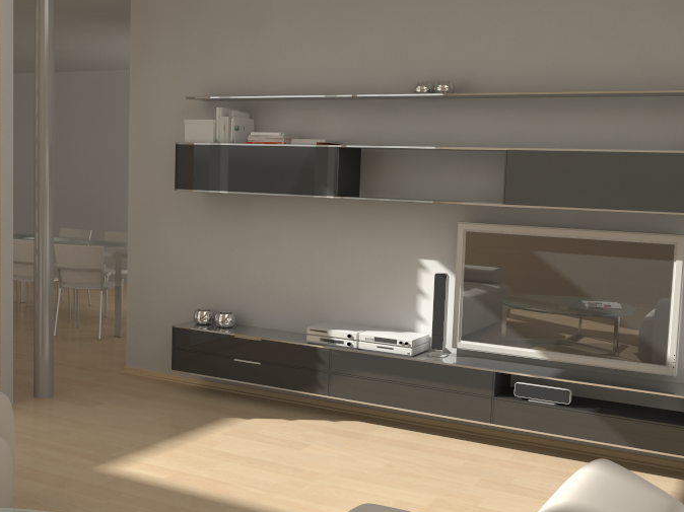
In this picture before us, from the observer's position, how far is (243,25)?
19.3ft

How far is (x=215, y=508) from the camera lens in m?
3.96

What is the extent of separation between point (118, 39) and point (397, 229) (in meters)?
4.36

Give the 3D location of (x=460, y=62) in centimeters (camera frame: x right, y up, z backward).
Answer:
(68, 111, -521)

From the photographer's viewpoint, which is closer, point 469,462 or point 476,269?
point 469,462

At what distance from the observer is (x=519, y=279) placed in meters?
5.04

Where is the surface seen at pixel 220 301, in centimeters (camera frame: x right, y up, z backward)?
(-82, -31, -610)

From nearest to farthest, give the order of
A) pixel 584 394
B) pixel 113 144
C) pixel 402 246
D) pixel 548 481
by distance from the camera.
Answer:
pixel 548 481, pixel 584 394, pixel 402 246, pixel 113 144

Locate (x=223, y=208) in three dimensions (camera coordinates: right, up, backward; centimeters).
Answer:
(-80, 32, -603)

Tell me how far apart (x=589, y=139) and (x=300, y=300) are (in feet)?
6.74

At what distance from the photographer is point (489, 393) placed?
194 inches

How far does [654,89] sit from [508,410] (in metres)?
1.85

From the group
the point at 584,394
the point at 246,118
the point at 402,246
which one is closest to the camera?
the point at 584,394

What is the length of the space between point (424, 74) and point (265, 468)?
244 centimetres

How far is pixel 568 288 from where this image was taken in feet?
16.1

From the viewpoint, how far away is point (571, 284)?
4.90 m

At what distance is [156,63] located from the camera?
6218 mm

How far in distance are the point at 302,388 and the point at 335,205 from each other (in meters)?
1.16

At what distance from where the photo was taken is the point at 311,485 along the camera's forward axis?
14.1 ft

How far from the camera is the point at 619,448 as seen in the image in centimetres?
493

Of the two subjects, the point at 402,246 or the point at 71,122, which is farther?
the point at 71,122

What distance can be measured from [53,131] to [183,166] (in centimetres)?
83
